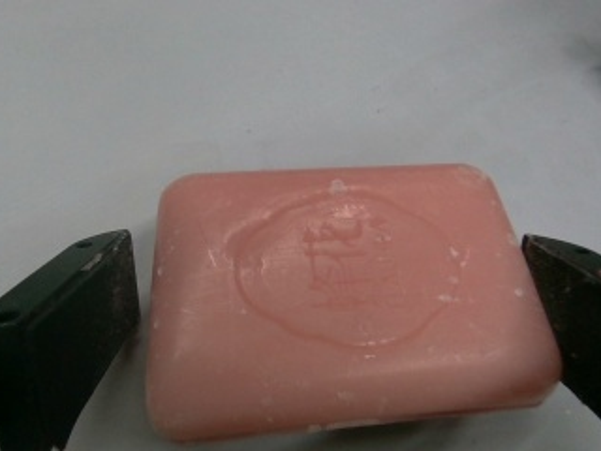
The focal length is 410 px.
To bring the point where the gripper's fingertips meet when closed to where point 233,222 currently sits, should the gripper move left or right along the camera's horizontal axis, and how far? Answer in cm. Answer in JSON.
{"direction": "left", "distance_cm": 1.8}

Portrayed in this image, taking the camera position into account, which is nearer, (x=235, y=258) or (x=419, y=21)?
(x=235, y=258)

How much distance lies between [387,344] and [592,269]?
37mm

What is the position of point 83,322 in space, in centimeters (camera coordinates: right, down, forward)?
(-3.6, 1.6, 6.6)

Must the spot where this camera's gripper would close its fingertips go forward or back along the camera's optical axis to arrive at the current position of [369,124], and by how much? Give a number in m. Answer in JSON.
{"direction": "forward", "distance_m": 0.020}

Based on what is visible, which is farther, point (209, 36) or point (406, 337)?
point (209, 36)

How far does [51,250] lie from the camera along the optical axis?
0.334 feet

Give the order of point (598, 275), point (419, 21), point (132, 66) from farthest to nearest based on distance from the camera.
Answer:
point (419, 21)
point (132, 66)
point (598, 275)

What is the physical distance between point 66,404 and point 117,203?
0.200 feet

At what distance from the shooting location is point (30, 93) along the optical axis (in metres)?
0.125

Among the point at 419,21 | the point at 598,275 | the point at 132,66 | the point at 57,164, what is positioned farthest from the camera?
the point at 419,21

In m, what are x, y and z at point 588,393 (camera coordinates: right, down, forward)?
(0.050, 0.029, 0.072)

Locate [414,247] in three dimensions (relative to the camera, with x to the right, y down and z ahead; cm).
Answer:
(2.2, 0.4, 8.1)

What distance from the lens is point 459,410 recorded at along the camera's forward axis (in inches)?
2.89

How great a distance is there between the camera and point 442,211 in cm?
8.5

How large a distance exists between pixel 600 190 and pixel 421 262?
8.7 cm

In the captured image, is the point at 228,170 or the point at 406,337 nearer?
the point at 406,337

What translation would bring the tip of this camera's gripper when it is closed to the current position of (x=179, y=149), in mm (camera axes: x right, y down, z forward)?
(-41, -29, 8)

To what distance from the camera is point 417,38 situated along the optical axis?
0.155 metres

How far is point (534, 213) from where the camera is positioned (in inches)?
4.84

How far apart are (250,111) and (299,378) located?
3.51 inches

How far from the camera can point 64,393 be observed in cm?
6.1

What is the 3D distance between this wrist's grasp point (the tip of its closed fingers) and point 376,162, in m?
0.034

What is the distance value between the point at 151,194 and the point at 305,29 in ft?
0.287

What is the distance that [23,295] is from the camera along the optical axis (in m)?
0.060

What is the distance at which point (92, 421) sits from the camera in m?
0.085
